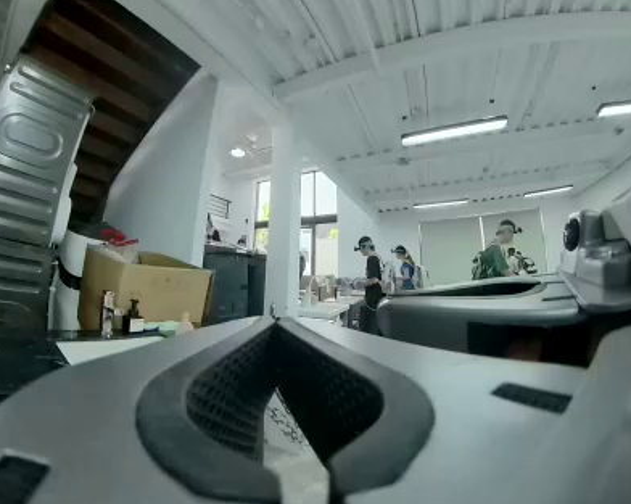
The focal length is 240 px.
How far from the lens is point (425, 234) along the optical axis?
17.916ft

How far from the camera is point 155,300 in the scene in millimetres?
994

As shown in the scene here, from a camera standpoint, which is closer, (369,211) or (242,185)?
(242,185)

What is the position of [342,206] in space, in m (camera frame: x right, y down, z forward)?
(0.507, -0.830, 4.541)

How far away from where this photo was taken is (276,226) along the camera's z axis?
87.66 inches

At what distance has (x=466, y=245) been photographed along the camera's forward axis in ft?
16.876

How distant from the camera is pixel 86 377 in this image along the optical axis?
4.9 cm

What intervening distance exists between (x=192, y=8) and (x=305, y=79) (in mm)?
1144

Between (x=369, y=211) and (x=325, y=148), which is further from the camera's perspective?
(x=369, y=211)

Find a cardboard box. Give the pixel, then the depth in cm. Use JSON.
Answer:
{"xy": [156, 289], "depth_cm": 99.5}

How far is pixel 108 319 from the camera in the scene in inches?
29.52

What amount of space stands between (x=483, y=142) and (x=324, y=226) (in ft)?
9.573

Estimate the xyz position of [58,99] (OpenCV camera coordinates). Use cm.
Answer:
(-117.2, -65.5, 60.2)

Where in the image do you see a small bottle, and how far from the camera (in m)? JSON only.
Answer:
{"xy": [134, 318], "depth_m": 0.842}

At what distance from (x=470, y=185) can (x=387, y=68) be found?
12.780ft

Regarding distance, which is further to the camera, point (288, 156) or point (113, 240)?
point (288, 156)

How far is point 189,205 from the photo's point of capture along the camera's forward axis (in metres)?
1.508

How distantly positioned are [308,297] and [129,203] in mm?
2099

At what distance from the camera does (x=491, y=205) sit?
484.0 centimetres
